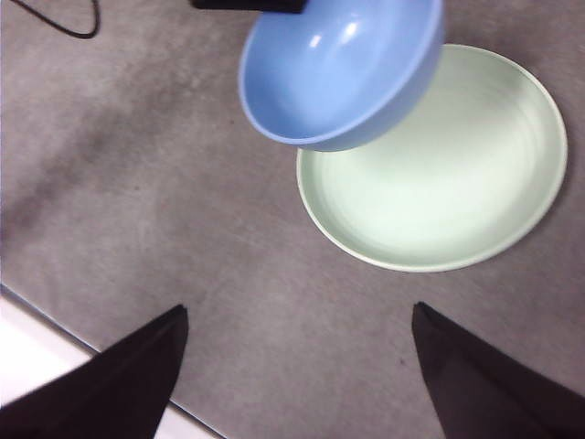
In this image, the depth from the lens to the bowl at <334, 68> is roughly 301 millimeters.
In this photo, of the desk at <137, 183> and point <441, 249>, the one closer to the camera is point <441, 249>.
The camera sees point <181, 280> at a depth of 378 millimeters.
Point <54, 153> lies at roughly 496 millimeters from the camera.
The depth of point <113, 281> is 402 millimeters.
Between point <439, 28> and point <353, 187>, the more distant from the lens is point <353, 187>.
